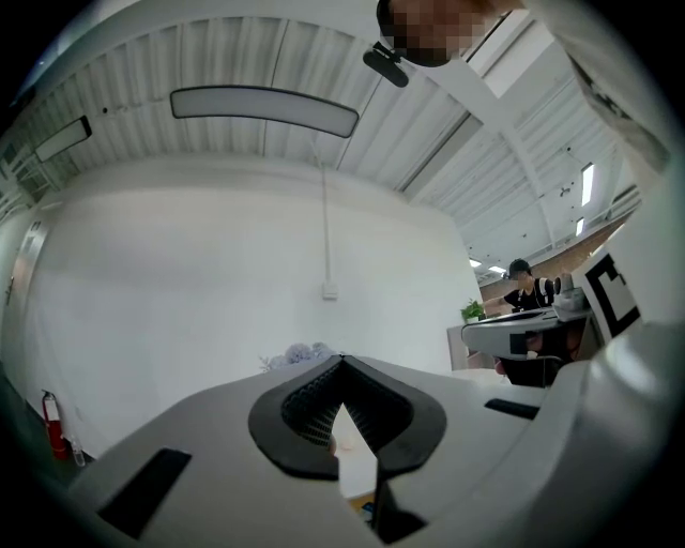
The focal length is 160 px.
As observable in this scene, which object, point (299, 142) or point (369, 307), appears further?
point (299, 142)

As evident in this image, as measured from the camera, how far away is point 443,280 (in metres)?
1.440

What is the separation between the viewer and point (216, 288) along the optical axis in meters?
0.738

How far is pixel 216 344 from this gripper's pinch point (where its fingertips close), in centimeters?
87.0

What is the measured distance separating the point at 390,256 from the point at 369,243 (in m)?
0.200

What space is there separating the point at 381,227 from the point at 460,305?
1.138 m

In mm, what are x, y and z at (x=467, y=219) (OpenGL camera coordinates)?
(2134, 921, -2249)

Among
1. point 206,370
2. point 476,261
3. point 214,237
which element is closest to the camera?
point 206,370

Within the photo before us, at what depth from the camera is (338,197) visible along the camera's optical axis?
132.8 cm

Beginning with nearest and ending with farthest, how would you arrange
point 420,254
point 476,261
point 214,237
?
point 214,237 < point 420,254 < point 476,261

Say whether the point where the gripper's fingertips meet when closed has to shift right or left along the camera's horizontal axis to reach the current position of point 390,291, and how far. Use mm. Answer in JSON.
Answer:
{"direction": "right", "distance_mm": 348}

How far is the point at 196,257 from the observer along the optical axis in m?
0.743

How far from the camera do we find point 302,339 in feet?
2.661

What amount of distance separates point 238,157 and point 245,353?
1577 mm

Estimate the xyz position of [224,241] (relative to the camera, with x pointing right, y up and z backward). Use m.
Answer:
(-0.706, 0.199, -0.841)

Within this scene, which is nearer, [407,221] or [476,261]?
[407,221]

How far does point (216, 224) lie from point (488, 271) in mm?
7350

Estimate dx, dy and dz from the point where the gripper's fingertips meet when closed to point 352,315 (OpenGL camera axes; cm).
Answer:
(6.3, -19.9, -85.7)

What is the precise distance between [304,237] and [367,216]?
62.6 centimetres

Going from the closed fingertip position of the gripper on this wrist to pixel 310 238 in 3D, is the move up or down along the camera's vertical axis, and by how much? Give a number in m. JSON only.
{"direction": "up", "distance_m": 0.298}

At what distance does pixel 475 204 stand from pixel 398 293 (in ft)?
6.988

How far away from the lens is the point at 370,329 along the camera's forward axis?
97.5 cm

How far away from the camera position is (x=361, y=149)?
1284 mm

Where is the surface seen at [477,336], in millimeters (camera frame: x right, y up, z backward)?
(139, -64, -129)

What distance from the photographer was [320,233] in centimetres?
111.1

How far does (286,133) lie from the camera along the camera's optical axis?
1081 millimetres

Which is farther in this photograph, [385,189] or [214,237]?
[385,189]
